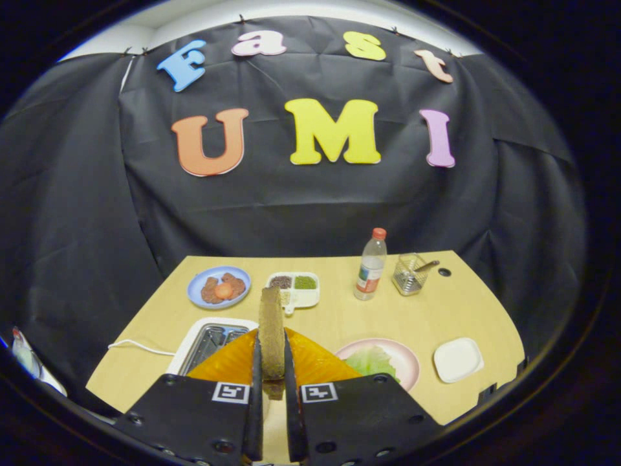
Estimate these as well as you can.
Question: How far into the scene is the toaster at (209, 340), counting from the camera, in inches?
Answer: 10.1

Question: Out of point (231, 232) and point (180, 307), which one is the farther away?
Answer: point (231, 232)

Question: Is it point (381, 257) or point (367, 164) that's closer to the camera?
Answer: point (381, 257)

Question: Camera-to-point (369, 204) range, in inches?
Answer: 33.5

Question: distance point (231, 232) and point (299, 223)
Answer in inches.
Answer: 11.4

